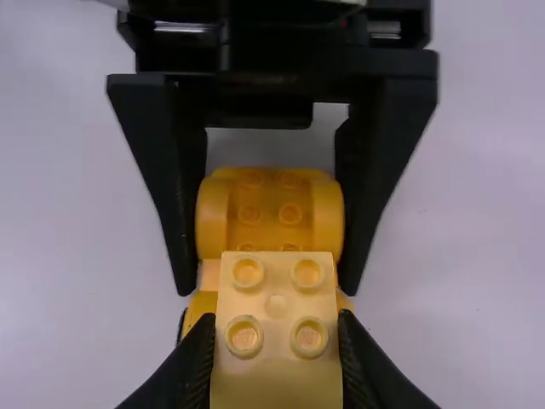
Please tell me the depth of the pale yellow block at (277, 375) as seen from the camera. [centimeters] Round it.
8 cm.
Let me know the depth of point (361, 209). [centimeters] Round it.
Depth: 12 cm.
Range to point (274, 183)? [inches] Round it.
5 in or so.
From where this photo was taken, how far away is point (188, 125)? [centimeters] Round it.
Close to 12 cm.
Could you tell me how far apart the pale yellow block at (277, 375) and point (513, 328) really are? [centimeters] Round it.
Somewhere around 12 cm.
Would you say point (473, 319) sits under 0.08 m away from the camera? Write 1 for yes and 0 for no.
0
